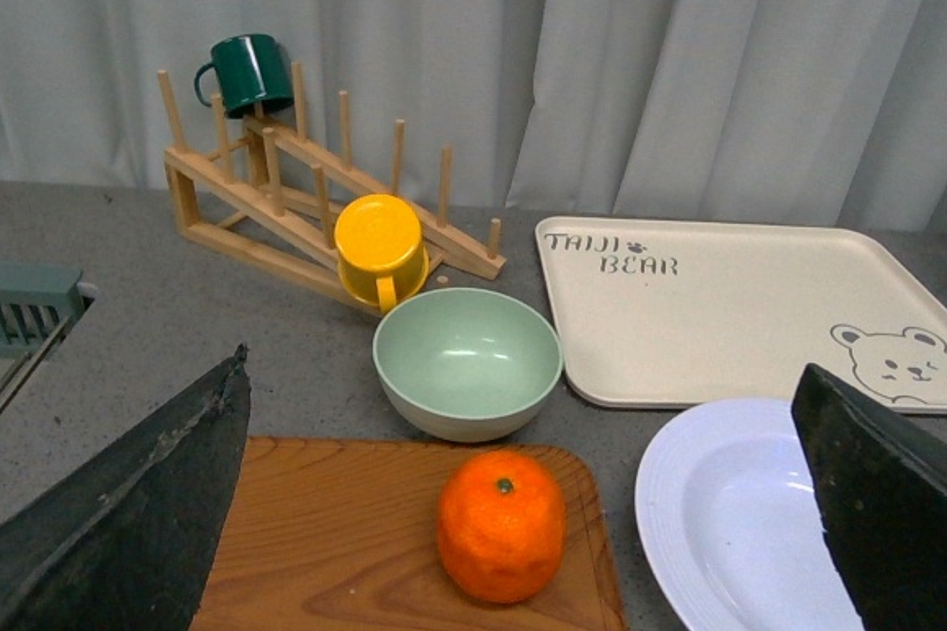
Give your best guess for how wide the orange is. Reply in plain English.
The orange is roughly 2.7 in across.

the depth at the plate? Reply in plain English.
The distance from the camera to the plate is 16.3 in.

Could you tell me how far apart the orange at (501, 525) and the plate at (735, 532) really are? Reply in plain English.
Going straight from the orange to the plate covers 7.1 in.

